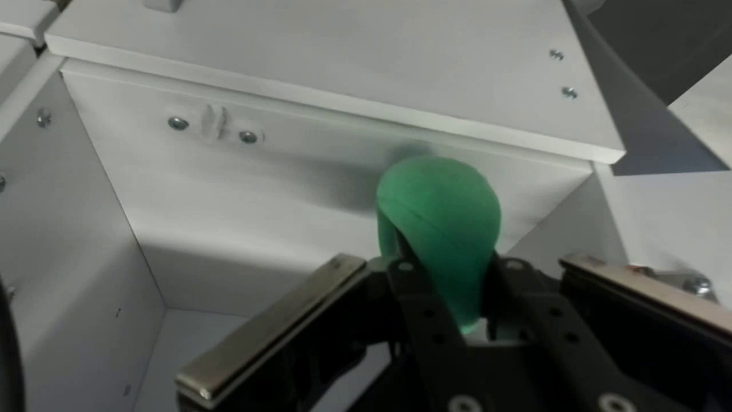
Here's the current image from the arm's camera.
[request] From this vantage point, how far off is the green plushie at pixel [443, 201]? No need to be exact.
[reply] 14 cm.
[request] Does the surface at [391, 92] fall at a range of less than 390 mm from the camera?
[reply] Yes.
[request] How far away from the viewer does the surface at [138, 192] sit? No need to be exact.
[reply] 23 cm.
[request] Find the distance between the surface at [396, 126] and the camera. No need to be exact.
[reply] 18 cm.
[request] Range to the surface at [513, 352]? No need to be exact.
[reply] 9 cm.
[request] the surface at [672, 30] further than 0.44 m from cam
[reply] Yes.
